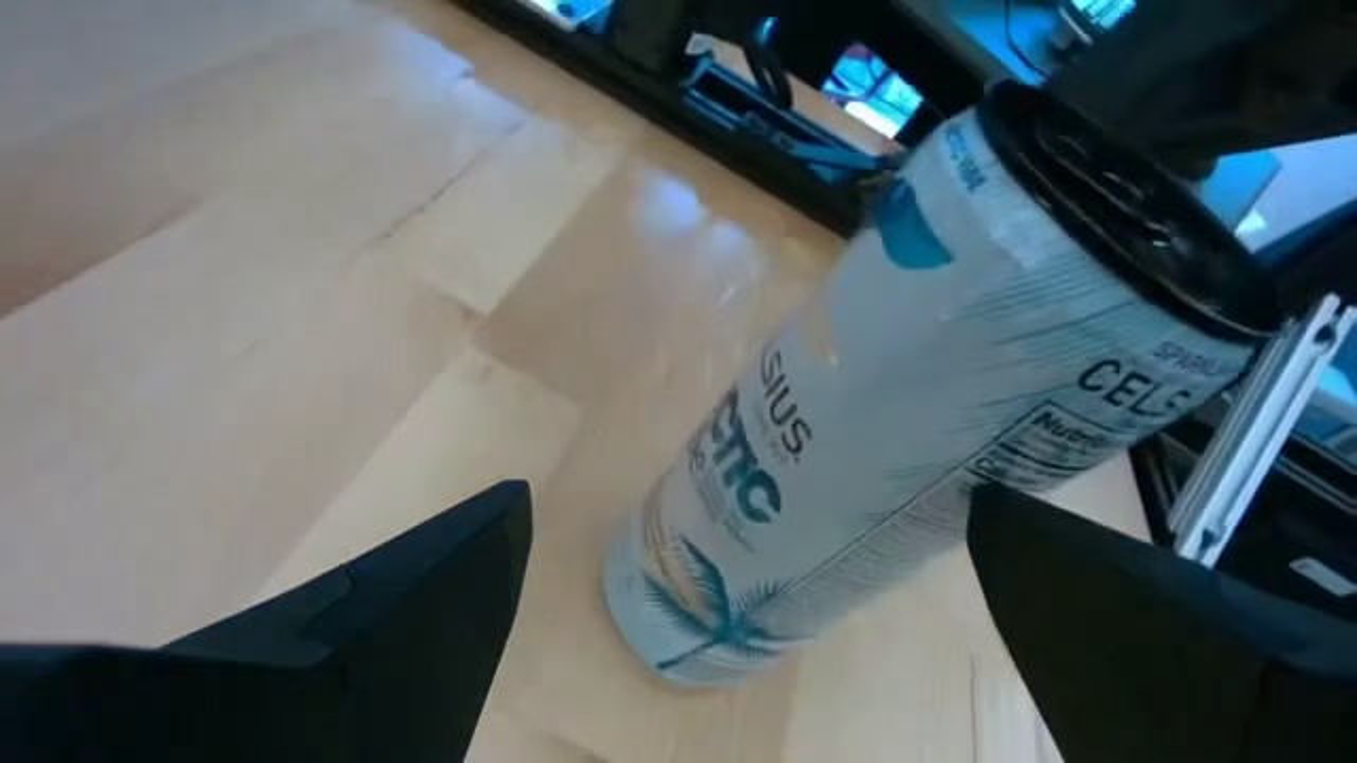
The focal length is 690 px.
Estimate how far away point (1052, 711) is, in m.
0.086
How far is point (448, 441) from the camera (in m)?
0.206
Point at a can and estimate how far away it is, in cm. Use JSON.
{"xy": [1040, 310], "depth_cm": 8.9}
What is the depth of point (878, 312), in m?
0.106
